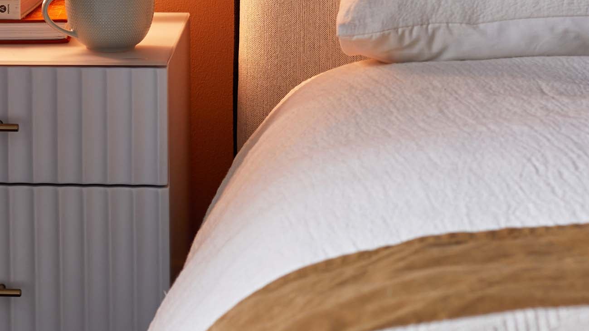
### From this vantage point, how far off is the ceramic mug at 106,8, in feet?
6.0 ft.

